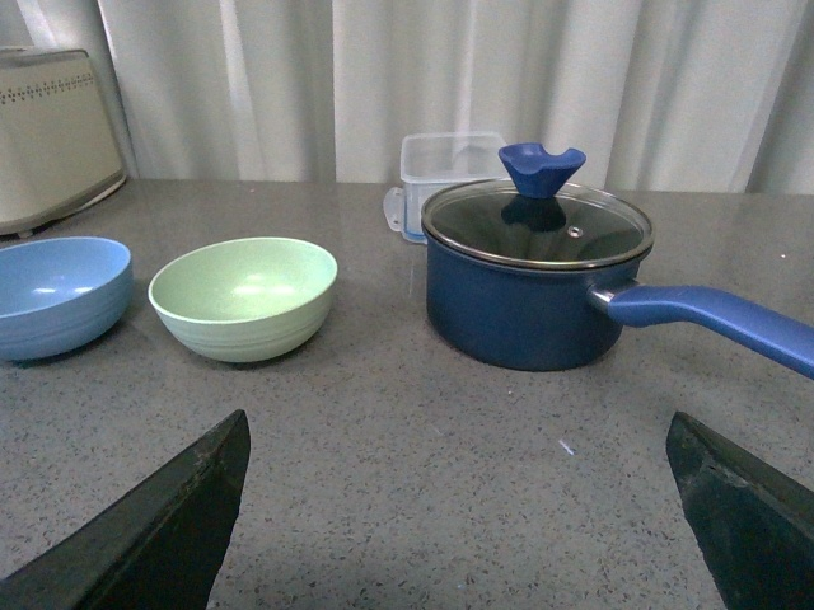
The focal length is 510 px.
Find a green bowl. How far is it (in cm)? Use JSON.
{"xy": [247, 299], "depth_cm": 43.3}
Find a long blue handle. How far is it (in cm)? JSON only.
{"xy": [784, 339], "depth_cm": 23.5}
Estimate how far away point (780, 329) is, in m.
0.240
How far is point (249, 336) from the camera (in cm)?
33.2
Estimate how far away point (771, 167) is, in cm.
74.0
